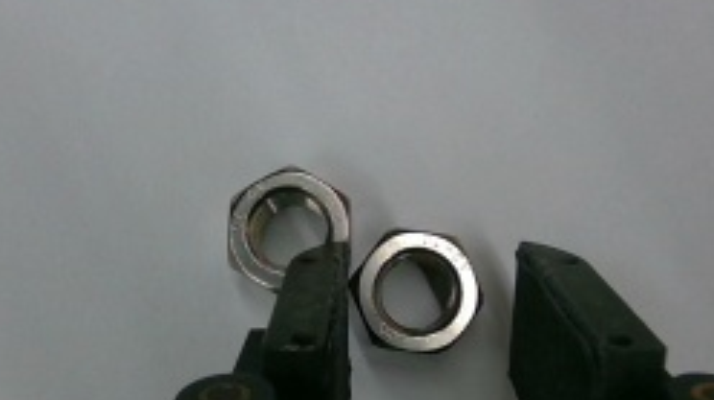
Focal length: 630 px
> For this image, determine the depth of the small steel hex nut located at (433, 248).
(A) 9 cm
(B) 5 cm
(A) 9 cm
